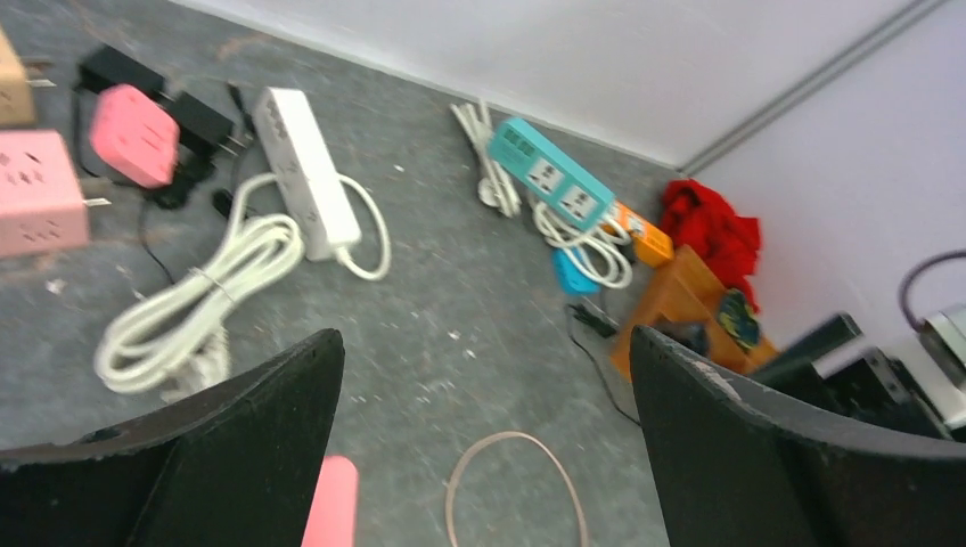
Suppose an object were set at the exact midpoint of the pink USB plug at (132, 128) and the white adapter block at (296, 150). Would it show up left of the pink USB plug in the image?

no

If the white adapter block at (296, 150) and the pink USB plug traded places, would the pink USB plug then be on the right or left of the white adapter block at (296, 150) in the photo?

right

